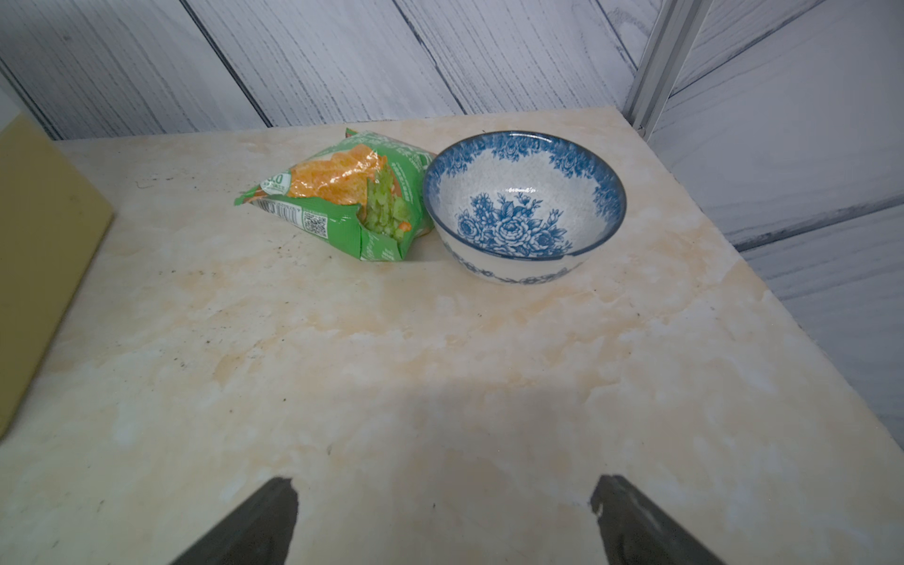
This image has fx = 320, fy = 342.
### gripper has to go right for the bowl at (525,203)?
Yes.

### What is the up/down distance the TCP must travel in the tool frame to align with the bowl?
1.7 inches up.

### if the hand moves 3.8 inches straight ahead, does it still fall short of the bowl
Yes.

